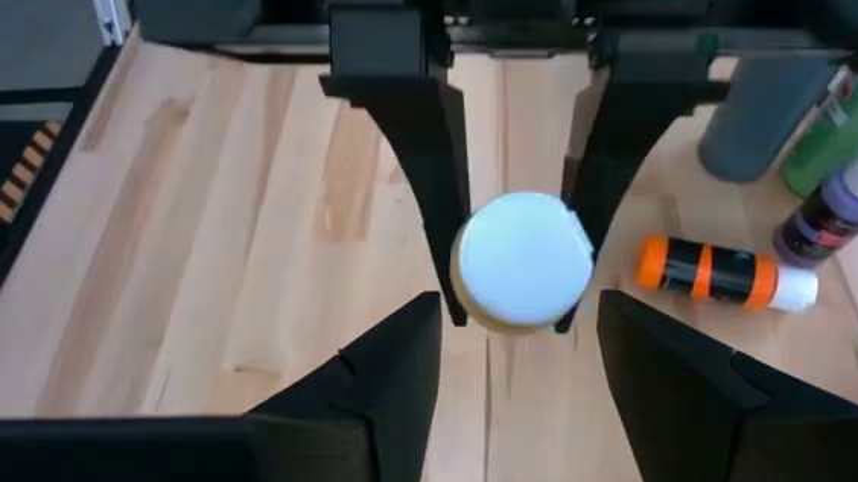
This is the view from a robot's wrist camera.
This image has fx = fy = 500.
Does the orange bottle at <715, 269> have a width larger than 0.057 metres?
no
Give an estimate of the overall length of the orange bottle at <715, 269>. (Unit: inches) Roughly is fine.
The maximum extent of the orange bottle at <715, 269> is roughly 4 inches.
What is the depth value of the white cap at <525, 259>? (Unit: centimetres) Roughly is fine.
From the lens, the white cap at <525, 259> is about 10 centimetres away.
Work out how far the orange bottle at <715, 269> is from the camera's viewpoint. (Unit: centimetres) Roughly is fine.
The range from the camera to the orange bottle at <715, 269> is 29 centimetres.
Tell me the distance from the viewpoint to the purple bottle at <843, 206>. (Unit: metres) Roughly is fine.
In camera coordinates, the purple bottle at <843, 206> has a depth of 0.26 metres.
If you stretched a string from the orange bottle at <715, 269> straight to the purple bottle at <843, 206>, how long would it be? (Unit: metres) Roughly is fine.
A straight line from the orange bottle at <715, 269> to the purple bottle at <843, 206> would be 0.07 metres long.
